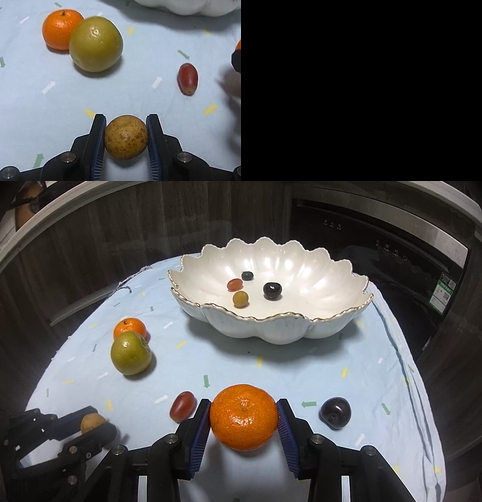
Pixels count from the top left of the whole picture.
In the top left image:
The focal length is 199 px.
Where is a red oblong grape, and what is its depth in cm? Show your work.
Pixel: (188, 79)
Edge pixels: (176, 79), (198, 79)
Size in the image = 198 - 176 = 22 px
Real size: about 1.9 cm
Depth = focal length * real size / size in the image = 199 * 1.9 / 22 = 17.2 cm
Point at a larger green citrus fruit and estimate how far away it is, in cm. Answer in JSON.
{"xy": [96, 44], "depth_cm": 15.6}
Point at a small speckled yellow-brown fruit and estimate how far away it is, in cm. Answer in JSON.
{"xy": [126, 137], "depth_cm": 10.1}
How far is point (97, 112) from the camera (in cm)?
15.6
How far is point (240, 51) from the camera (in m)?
0.139
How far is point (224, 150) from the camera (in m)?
0.136
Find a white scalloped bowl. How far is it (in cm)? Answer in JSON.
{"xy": [193, 1], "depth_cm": 19.6}
